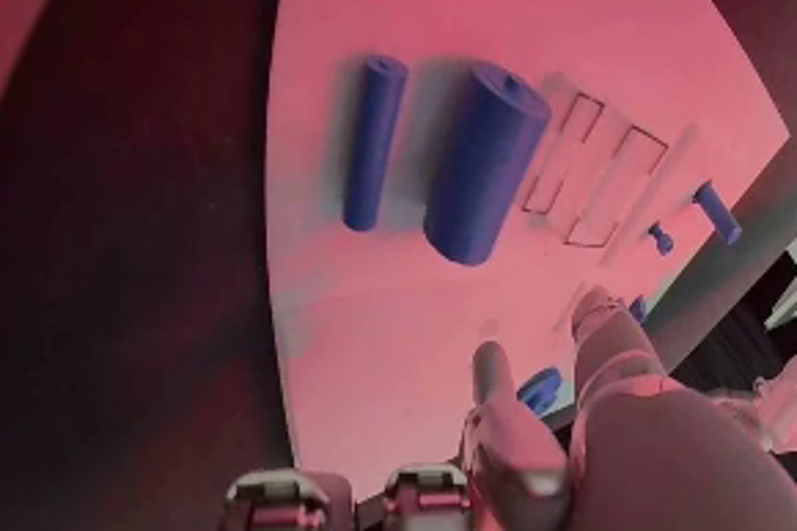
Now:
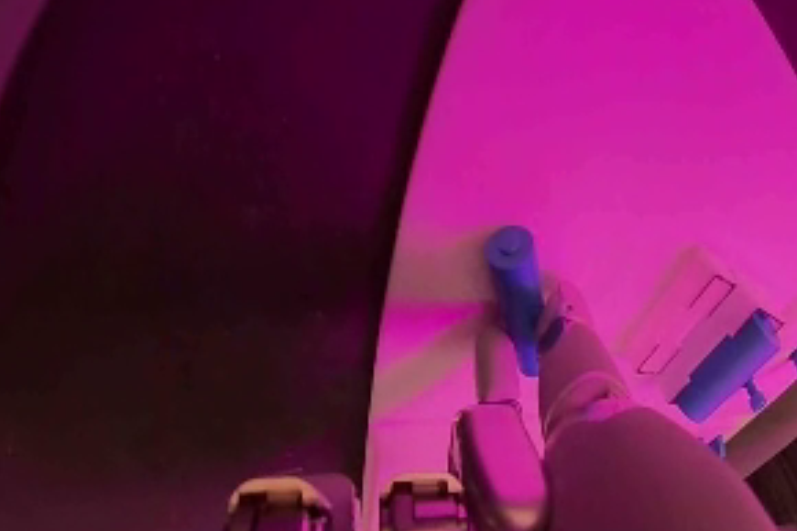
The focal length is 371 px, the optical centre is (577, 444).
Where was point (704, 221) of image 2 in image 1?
[565, 50]
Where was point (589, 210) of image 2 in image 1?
[442, 52]
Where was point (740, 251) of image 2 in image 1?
[611, 80]
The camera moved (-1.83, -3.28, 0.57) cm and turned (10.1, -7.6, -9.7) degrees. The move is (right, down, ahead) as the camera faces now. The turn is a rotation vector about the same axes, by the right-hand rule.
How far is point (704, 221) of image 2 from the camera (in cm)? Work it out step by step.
Match in image 1: (565, 50)
Lens distortion: too large to triangulate
Depth ≈ 13.1 cm
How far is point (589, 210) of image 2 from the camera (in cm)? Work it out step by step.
Match in image 1: (442, 52)
Lens distortion: too large to triangulate
Depth ≈ 10.9 cm
